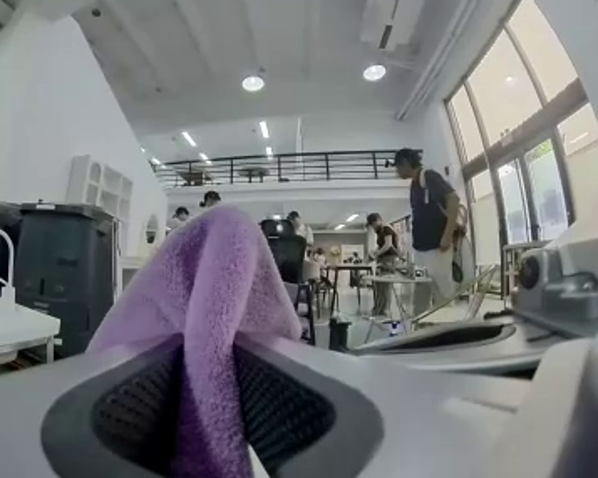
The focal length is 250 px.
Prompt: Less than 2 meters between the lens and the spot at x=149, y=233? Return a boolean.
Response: false

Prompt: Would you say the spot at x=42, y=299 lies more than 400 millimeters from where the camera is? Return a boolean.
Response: true

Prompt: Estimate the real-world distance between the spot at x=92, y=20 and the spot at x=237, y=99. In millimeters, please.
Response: 4142 millimeters

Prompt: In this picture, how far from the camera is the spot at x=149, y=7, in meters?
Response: 3.285 meters

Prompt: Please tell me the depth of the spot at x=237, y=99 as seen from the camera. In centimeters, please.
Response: 616.8 centimeters

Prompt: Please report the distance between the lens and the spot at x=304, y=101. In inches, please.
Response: 250.0 inches

